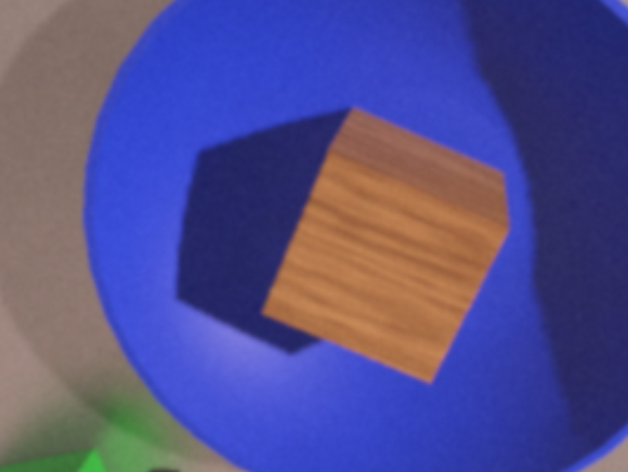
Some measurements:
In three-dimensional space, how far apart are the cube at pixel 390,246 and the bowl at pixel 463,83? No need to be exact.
The estimated distance from the bowl at pixel 463,83 to the cube at pixel 390,246 is 0.06 meters.
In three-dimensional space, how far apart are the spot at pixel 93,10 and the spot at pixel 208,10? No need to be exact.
The estimated distance from the spot at pixel 208,10 to the spot at pixel 93,10 is 0.06 meters.
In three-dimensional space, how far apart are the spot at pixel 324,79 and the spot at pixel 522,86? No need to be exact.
The estimated distance from the spot at pixel 522,86 to the spot at pixel 324,79 is 0.06 meters.
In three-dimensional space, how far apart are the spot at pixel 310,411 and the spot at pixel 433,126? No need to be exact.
The estimated distance from the spot at pixel 433,126 to the spot at pixel 310,411 is 0.10 meters.
